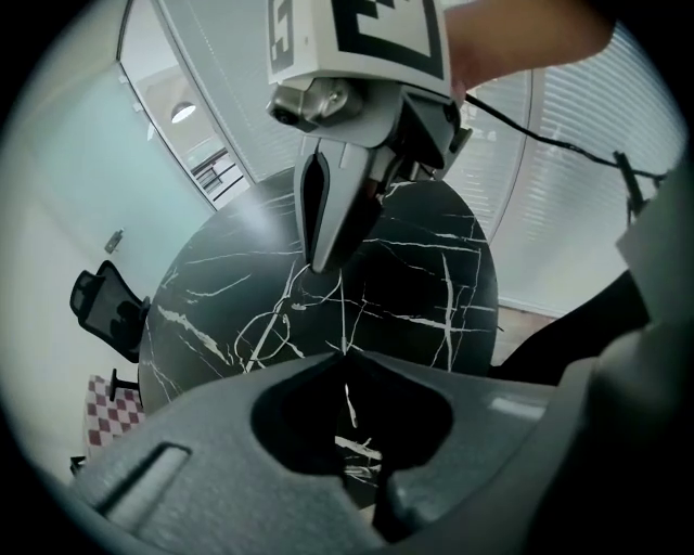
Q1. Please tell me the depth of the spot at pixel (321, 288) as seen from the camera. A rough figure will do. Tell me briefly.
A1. Roughly 18 cm.

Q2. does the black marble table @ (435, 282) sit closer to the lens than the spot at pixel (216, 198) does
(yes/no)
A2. yes

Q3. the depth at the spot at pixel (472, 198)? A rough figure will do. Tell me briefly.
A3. 50 cm or so.

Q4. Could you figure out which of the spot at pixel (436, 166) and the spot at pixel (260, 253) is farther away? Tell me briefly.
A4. Probably the spot at pixel (260, 253).

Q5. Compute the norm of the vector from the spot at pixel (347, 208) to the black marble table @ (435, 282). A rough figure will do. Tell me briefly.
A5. Around 12 cm.

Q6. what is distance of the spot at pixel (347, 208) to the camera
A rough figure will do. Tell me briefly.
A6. About 9 cm from the camera.

